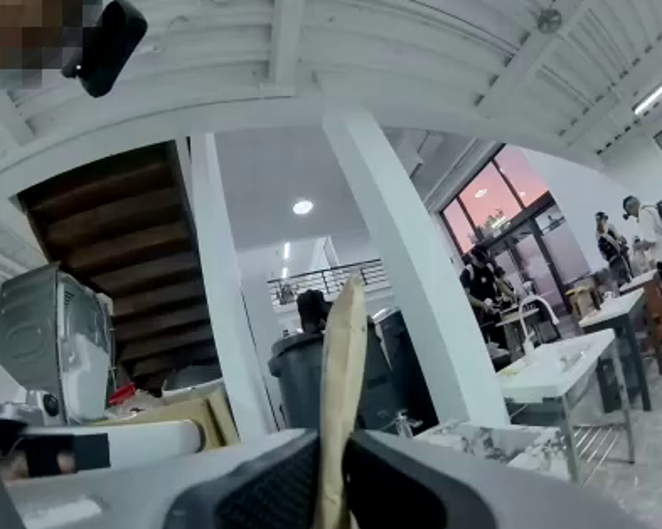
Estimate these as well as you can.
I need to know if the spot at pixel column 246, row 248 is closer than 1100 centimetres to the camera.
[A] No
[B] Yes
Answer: [B]
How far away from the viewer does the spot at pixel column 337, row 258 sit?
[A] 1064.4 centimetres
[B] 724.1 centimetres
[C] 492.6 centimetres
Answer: [B]
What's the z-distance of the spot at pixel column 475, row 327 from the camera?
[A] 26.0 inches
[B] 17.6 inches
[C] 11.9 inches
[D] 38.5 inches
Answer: [D]
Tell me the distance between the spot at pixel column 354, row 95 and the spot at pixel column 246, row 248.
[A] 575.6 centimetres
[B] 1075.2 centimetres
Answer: [A]
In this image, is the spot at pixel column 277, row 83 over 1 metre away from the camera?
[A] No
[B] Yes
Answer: [B]
